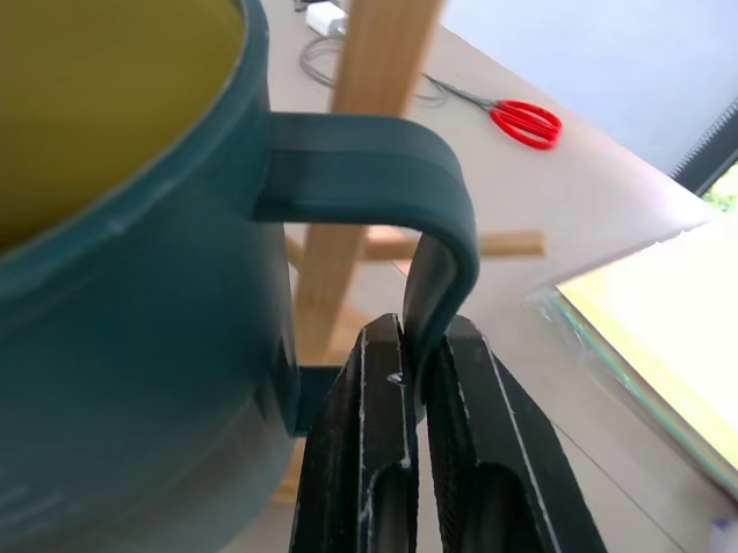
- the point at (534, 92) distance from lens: 600 millimetres
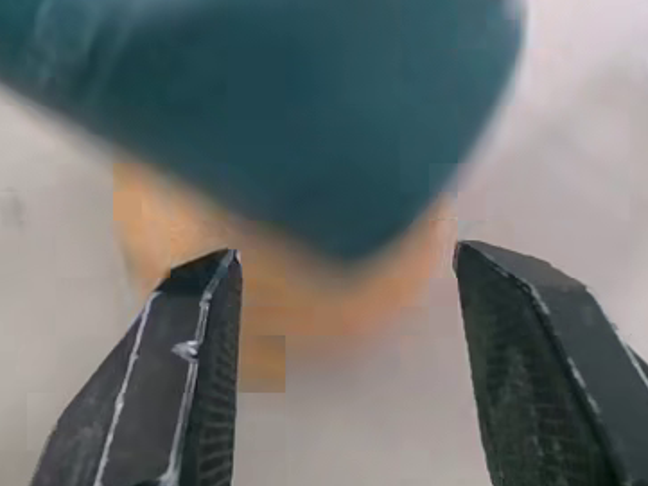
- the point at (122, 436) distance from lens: 63 millimetres
